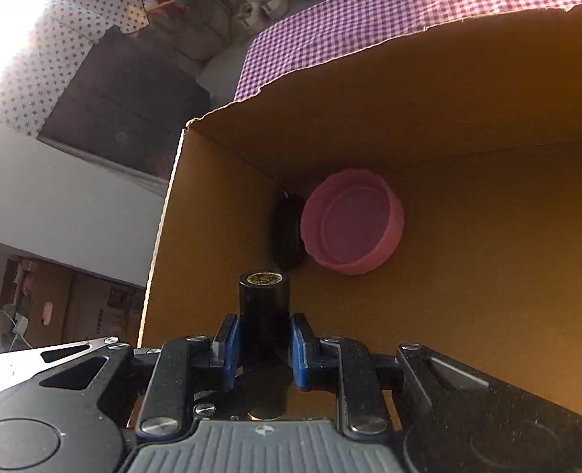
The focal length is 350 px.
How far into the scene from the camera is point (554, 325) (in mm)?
149

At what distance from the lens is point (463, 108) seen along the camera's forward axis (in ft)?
0.540

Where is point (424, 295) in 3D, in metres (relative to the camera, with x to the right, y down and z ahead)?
(0.080, 0.035, 0.202)

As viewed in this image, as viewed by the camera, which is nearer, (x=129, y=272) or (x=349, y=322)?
(x=349, y=322)

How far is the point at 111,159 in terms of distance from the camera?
931 millimetres

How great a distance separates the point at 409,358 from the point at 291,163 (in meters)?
0.193

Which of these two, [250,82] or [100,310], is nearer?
[250,82]

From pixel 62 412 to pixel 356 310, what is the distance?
0.195 meters

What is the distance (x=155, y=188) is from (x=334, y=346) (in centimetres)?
100.1

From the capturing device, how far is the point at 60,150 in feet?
2.620

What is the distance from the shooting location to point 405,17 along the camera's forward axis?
275 mm

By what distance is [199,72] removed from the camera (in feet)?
4.590

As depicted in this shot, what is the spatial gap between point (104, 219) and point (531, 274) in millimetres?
926

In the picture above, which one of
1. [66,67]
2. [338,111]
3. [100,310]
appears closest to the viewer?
[338,111]

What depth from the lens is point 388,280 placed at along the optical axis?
0.219 metres

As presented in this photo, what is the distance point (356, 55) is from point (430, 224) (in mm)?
113

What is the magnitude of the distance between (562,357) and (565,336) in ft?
0.036

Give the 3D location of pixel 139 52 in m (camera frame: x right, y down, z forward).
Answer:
(-0.478, -0.595, 0.968)

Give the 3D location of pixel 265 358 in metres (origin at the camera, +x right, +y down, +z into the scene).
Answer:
(-0.009, 0.045, 0.128)

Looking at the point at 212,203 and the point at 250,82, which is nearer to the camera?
the point at 212,203

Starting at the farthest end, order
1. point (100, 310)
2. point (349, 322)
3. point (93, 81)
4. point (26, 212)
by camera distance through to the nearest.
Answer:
point (100, 310), point (93, 81), point (26, 212), point (349, 322)

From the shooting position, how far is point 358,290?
0.229 metres

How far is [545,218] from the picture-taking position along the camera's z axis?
0.167 meters
